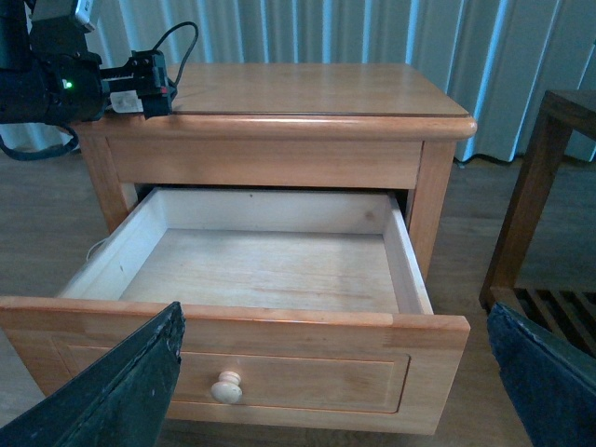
<question>What distance is pixel column 238, row 276 from the camera at? [cm] Format: JSON</question>
<answer>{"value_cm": 47.7}</answer>
<question>What depth would a depth sensor at the camera report for the round pale knob? [cm] Format: JSON</question>
<answer>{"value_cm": 29.5}</answer>
<question>Checking: how far is pixel column 527, row 427 from my camera right now? [cm] Format: JSON</question>
<answer>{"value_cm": 8.5}</answer>
<question>Tell me which of the dark wooden rack and pixel column 365, row 125 sits nearer to the lens. Format: JSON</question>
<answer>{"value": "pixel column 365, row 125"}</answer>
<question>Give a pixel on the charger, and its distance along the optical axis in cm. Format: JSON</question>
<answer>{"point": null, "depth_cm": null}</answer>
<question>Estimate the camera's range to the drawer located at column 271, row 265. [cm] Format: JSON</question>
<answer>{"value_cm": 49.2}</answer>
